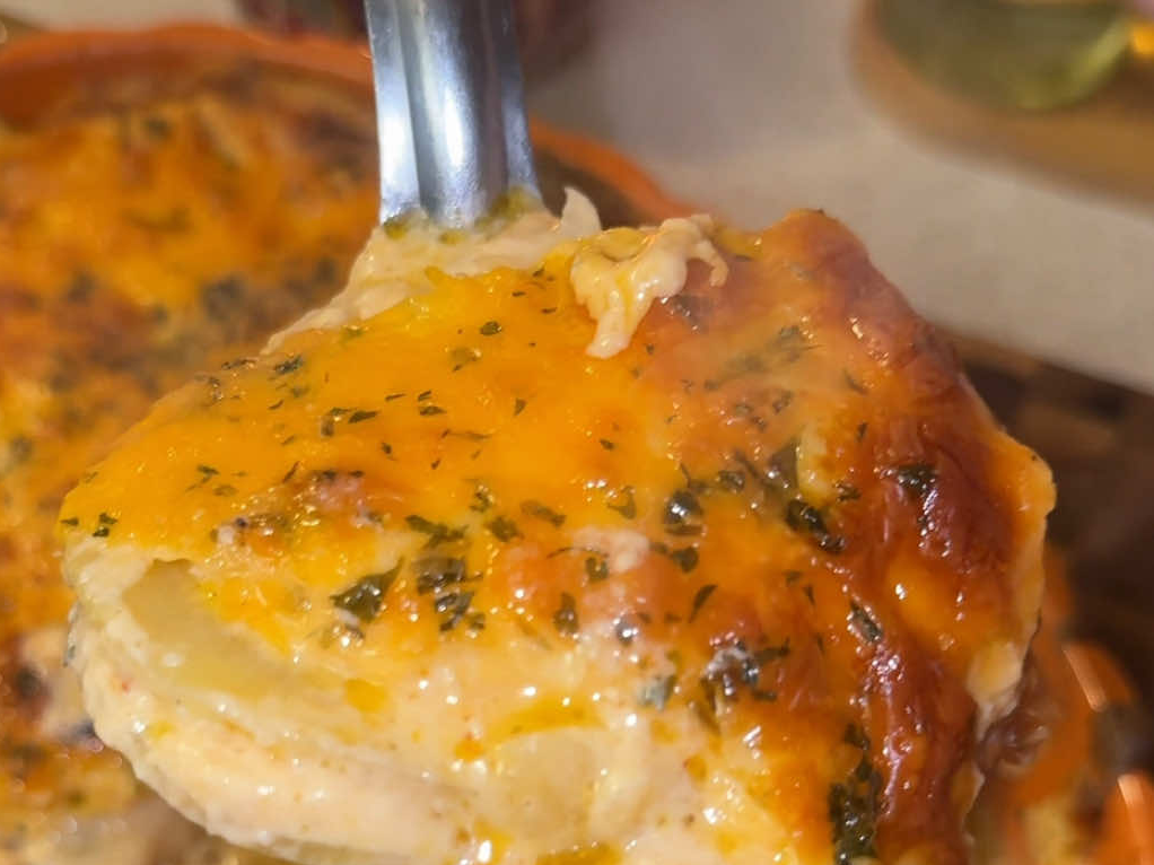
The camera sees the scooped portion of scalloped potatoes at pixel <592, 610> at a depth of 214 mm.
